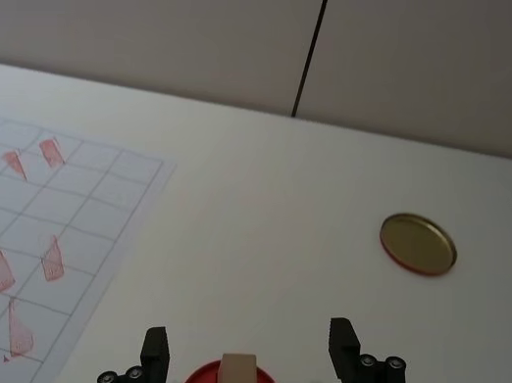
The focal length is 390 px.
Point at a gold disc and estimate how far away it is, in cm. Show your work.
Position in the image: (418, 244)
Opposite edges: (382, 226), (454, 263)
Span in pixels = √((454 - 382)² + (263 - 226)²) = 81 px
Real span ≈ 6.5 cm
Depth = focal length · real span / span in pixels = 390 · 6.5 / 81 = 31.3 cm
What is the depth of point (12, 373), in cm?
21.9
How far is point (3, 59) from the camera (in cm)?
41.5
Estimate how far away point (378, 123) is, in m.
0.421
